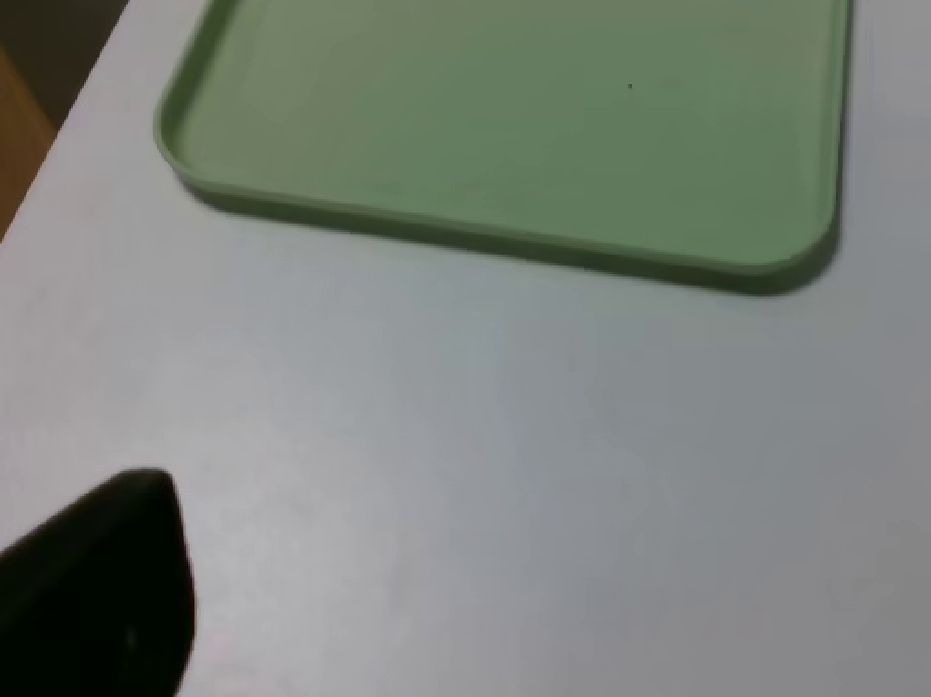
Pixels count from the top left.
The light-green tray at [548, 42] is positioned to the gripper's left.
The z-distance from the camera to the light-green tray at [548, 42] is 0.452 m.
